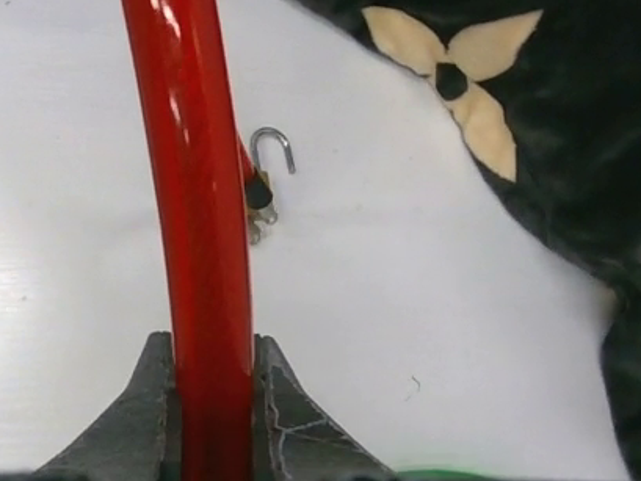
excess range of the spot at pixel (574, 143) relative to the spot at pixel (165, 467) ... 38.1 centimetres
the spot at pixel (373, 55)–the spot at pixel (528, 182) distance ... 14.6 centimetres
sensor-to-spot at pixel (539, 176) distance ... 48.7 centimetres
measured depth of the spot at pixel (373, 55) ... 52.5 centimetres
